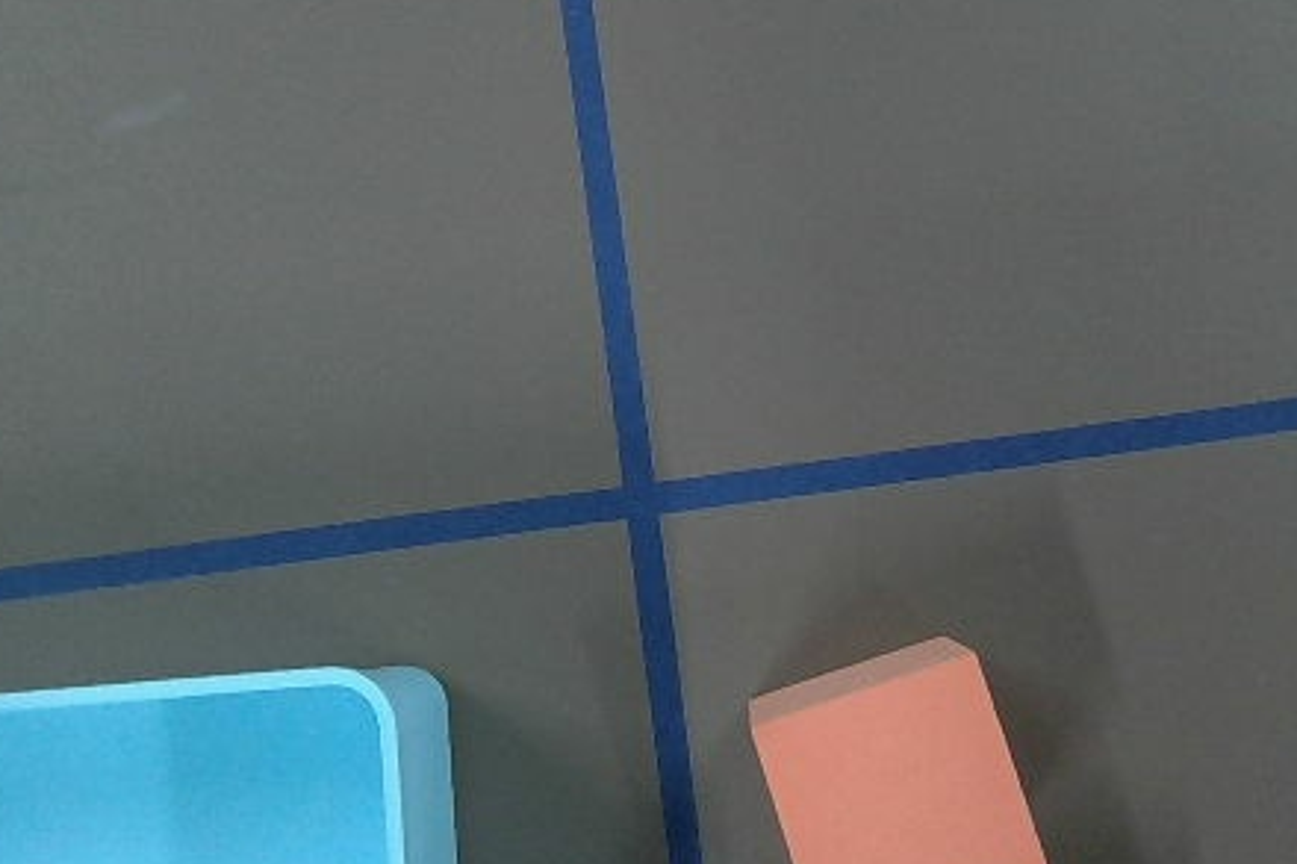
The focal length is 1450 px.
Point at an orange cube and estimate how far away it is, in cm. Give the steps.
Pixel: (891, 771)
Edges: (786, 827), (1007, 754)
Apparent size = sqrt((1007 - 786)^2 + (827 - 754)^2) = 233 px
Physical size ≈ 5.9 cm
Distance = focal length * physical size / apparent size = 1450 * 5.9 / 233 = 36.7 cm
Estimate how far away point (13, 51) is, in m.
0.454
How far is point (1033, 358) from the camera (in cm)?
44.1
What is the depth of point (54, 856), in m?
0.423
